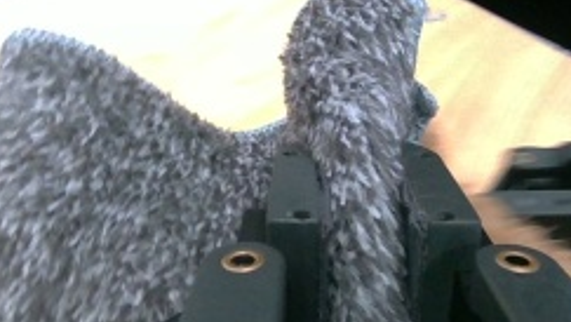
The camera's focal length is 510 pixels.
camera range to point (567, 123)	33.1 centimeters
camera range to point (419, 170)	9.9 centimeters
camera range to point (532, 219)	16.3 centimeters
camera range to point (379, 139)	10.3 centimeters
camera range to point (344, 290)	8.6 centimeters
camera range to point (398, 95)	11.7 centimeters
